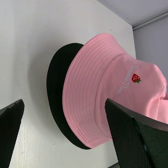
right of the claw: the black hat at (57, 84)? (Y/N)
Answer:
N
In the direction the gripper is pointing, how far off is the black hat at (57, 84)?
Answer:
10.1 centimetres
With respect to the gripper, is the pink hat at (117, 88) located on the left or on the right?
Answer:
right
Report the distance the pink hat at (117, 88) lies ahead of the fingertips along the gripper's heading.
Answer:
5.6 centimetres
